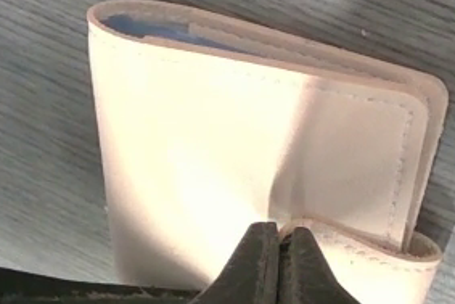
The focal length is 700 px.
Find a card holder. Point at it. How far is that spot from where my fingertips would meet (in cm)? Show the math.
Where the fingertips would meet: pixel (276, 243), depth: about 14.9 cm
Card holder: pixel (262, 126), depth: about 14.5 cm
Forward = object depth - fingertip depth = 14.5 - 14.9 = -0.4 cm
Right of the fingertips: about -0.3 cm
Down from the fingertips: about -2.5 cm
Straight-line distance = sqrt(forward^2 + right^2 + down^2) = sqrt((-0.4)^2 + (-0.3)^2 + (-2.5)^2) = 2.5 cm
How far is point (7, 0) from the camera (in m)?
0.17
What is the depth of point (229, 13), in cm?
14.9
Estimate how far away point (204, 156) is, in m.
0.15
